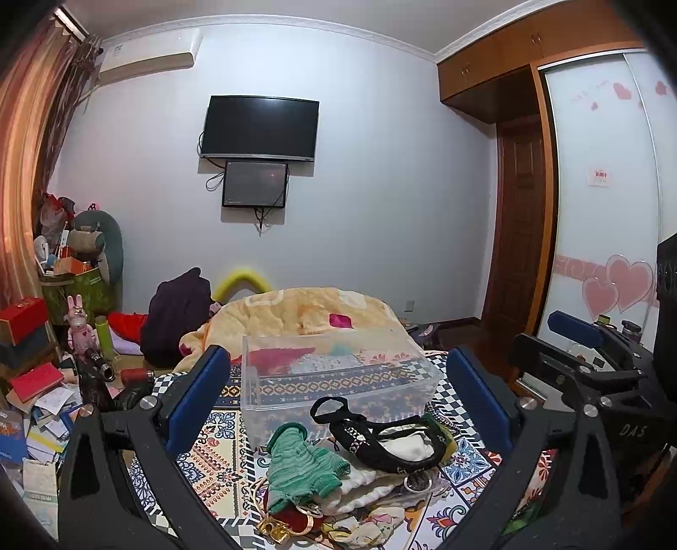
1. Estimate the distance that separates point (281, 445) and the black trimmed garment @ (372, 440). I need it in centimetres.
Looks like 9.0 centimetres.
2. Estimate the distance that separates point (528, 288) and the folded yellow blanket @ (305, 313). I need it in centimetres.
Looks like 187.9 centimetres.
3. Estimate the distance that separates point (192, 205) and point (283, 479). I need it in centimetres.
Looks like 164.8 centimetres.
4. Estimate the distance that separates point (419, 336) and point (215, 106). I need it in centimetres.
Looks like 199.7 centimetres.
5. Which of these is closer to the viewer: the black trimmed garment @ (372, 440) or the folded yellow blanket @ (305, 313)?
The black trimmed garment, by the look of it.
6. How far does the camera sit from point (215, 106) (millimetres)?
Close to 1262 millimetres.
